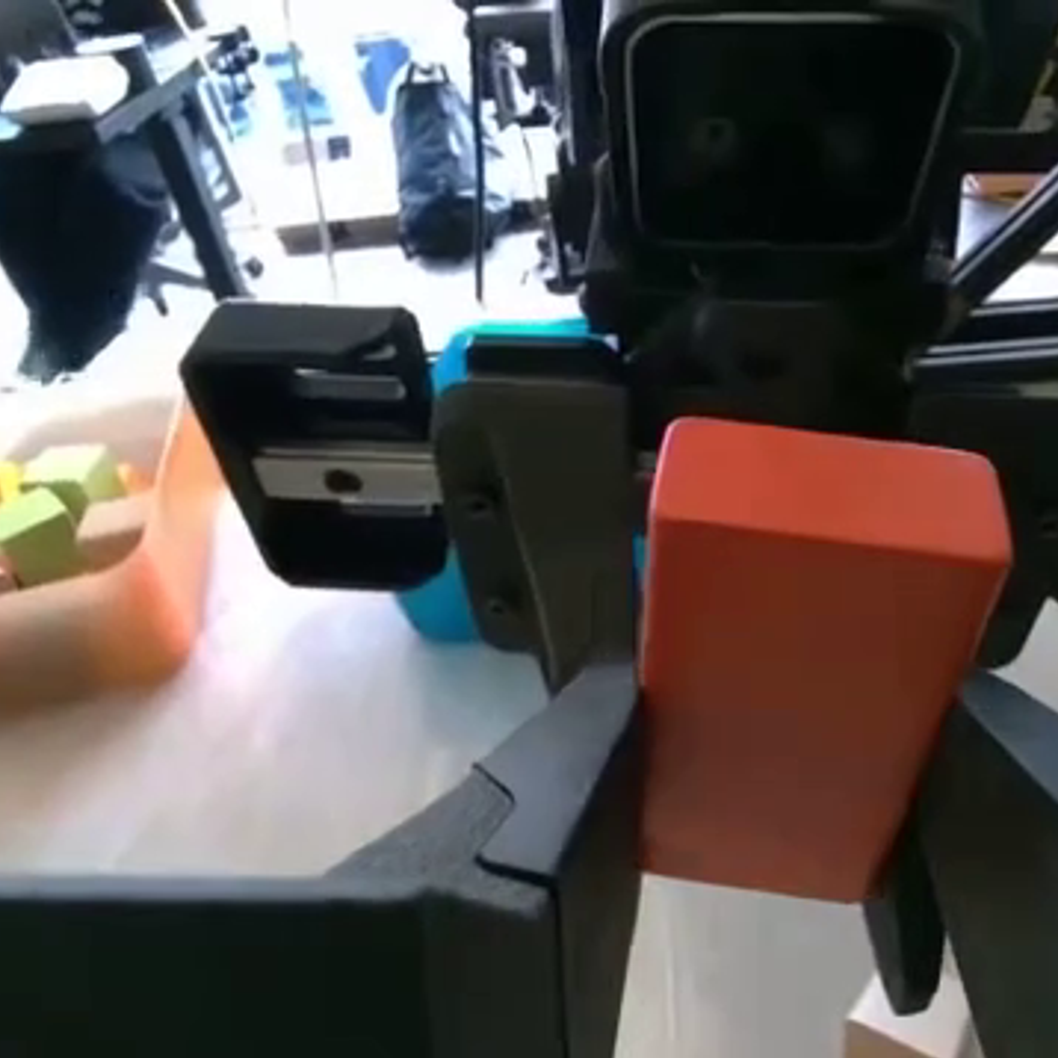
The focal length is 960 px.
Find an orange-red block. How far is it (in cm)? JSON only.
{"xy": [828, 536], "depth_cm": 7.1}
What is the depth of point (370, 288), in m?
2.479
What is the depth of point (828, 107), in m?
0.132
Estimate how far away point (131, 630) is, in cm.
40.2
